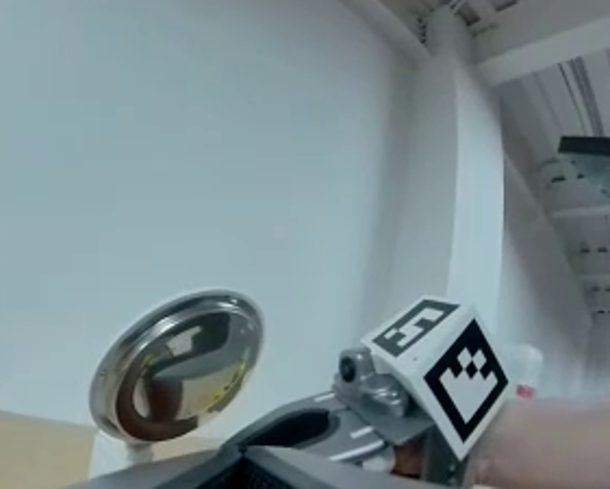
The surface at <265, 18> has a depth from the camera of 1048 millimetres.
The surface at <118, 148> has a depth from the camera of 719 millimetres.
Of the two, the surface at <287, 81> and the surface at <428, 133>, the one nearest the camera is the surface at <287, 81>.
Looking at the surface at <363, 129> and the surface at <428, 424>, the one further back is the surface at <363, 129>.
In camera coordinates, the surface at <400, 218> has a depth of 1396 millimetres.
